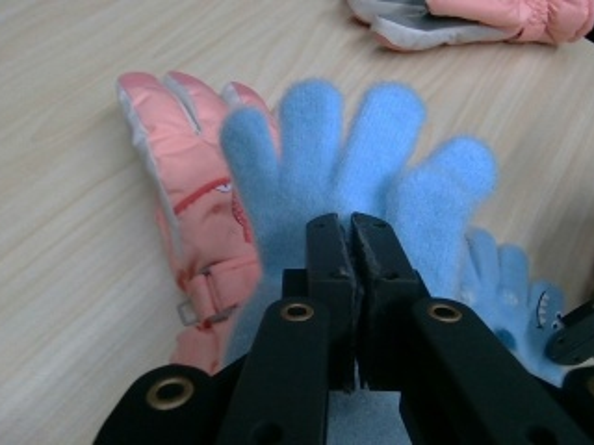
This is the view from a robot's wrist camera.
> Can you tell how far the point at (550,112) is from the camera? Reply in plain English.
Measured from the camera, the point at (550,112) is 33.1 centimetres away.
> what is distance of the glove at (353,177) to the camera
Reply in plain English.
Looking through the camera, the glove at (353,177) is about 14.2 centimetres away.
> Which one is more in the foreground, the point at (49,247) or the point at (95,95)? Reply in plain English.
Between the point at (49,247) and the point at (95,95), the one that comes first in depth is the point at (49,247).
